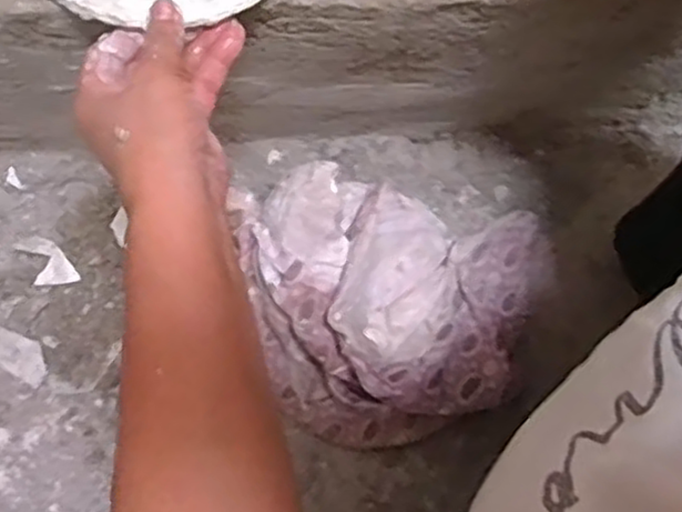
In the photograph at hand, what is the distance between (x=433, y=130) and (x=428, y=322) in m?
0.165

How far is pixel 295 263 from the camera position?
1.870 ft

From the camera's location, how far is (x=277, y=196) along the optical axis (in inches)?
22.91

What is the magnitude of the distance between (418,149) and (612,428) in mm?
400

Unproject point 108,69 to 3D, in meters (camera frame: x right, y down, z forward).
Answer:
(-0.125, -0.099, 0.393)

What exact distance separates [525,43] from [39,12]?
302mm

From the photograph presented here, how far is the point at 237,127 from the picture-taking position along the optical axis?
0.602m

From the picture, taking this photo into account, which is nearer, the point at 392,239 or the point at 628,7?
the point at 628,7

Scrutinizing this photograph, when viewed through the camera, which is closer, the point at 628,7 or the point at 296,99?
the point at 628,7

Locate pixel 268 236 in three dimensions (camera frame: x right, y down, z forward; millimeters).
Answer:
(-56, -16, 575)

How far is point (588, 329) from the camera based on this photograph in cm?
67.0

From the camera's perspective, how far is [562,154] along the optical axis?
67.7cm

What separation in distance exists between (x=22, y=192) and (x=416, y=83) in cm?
32.9

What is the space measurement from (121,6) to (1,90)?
0.142 meters

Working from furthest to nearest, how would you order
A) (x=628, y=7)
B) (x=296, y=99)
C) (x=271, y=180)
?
(x=271, y=180)
(x=296, y=99)
(x=628, y=7)

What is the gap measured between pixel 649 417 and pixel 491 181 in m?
0.403

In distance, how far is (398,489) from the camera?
609 millimetres

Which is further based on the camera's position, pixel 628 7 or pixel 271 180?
pixel 271 180

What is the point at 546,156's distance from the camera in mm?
673

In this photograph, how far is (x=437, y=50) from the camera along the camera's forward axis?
50.6 centimetres

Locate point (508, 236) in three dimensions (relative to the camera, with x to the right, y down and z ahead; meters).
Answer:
(0.133, -0.018, 0.646)

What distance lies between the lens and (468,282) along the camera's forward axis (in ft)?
2.062

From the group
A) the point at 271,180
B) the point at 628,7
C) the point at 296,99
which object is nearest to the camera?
the point at 628,7
